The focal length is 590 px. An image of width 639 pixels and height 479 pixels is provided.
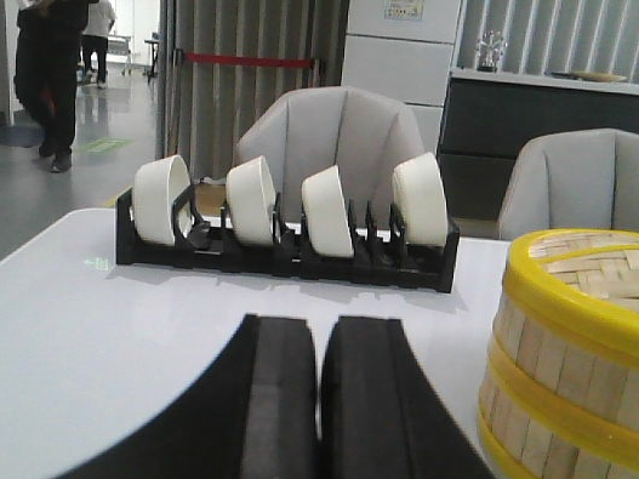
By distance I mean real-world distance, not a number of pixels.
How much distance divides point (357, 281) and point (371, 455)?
633 millimetres

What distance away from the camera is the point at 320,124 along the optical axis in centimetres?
156.9

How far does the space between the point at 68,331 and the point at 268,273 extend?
0.239 m

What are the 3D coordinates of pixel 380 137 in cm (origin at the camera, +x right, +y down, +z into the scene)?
(15.6, -26.2, 152.1)

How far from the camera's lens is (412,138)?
147.9 cm

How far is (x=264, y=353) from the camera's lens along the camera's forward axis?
10.4 cm

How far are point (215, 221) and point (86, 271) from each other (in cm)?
23.4

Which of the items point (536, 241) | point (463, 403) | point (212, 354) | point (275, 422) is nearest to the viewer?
point (275, 422)

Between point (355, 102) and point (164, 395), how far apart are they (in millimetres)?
1221

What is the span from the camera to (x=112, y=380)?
480mm

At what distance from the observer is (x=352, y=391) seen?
0.095m

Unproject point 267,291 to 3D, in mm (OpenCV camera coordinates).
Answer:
(-59, 59, 669)

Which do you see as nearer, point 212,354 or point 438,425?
point 438,425

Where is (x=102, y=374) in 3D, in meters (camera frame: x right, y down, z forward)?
(-0.175, 0.109, 0.486)

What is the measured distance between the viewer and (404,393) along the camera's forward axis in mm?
96

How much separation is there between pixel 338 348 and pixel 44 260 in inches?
26.29

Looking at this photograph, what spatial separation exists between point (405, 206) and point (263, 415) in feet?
2.070

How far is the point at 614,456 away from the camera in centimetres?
35.0

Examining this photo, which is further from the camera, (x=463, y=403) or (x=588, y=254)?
(x=463, y=403)

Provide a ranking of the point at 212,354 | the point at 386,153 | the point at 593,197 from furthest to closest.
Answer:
1. the point at 386,153
2. the point at 593,197
3. the point at 212,354

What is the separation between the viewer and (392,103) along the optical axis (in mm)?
1544

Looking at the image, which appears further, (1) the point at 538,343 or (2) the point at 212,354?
(2) the point at 212,354

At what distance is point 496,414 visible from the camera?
427 mm
